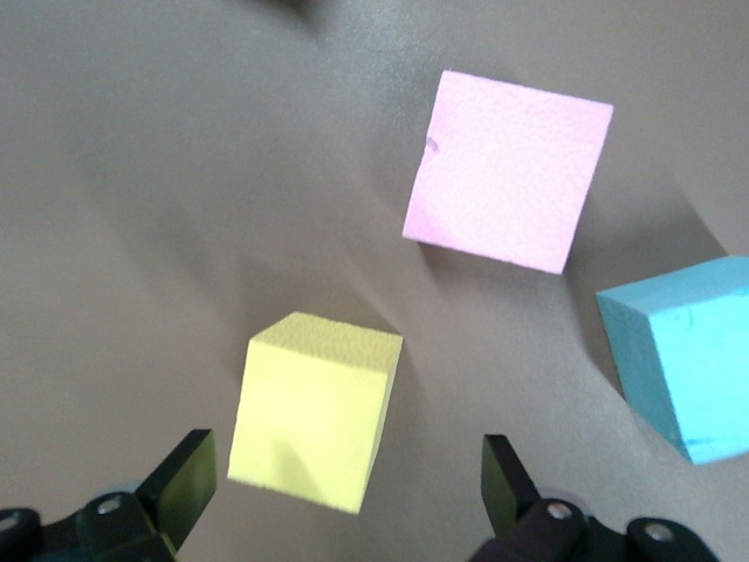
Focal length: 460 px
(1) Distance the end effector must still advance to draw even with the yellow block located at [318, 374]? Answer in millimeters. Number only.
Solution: 19
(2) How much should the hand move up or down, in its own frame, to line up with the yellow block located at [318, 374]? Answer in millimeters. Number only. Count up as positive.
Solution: 25
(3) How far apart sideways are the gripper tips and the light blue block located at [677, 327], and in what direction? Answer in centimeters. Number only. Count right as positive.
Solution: 11.7
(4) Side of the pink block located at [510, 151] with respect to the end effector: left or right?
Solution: right
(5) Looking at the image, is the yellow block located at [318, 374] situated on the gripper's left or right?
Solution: left
